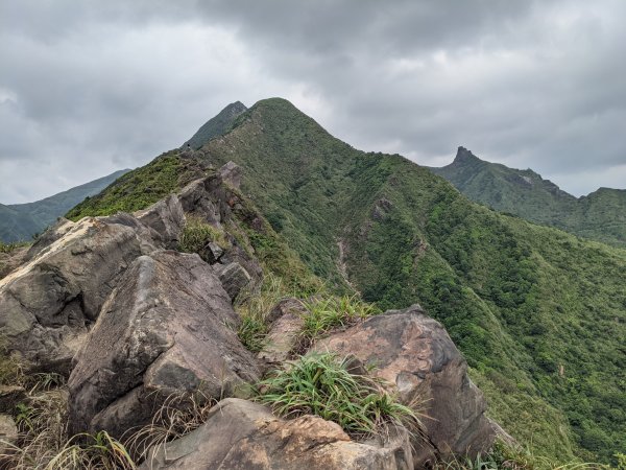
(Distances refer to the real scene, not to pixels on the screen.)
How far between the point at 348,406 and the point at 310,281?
25.1 meters

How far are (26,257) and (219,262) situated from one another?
17.5ft

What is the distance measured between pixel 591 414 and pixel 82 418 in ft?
231

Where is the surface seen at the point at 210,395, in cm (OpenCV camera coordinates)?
(-119, 186, 454)

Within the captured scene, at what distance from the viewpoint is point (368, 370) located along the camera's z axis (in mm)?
5090

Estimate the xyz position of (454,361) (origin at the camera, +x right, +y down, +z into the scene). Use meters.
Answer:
(2.06, 1.85, 5.71)

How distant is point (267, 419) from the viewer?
13.1ft

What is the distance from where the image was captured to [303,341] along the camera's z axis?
245 inches

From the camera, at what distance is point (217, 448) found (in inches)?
151

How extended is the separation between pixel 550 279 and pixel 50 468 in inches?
3464

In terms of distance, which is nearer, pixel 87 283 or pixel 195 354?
pixel 195 354

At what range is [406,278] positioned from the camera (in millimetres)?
76125

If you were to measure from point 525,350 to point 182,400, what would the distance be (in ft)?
241

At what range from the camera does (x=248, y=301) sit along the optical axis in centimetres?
827

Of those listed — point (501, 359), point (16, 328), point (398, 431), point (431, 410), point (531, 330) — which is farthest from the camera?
point (531, 330)

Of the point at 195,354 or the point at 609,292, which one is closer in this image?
the point at 195,354

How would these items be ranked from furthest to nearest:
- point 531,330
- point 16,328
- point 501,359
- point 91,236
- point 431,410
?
1. point 531,330
2. point 501,359
3. point 91,236
4. point 16,328
5. point 431,410

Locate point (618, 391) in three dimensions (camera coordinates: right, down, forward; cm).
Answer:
(4653, 2378, 5962)

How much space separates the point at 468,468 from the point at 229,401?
11.1 feet

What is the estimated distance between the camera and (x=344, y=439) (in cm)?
372

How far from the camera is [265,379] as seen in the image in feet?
16.4

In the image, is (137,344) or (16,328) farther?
(16,328)

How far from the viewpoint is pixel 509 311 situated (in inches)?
2886
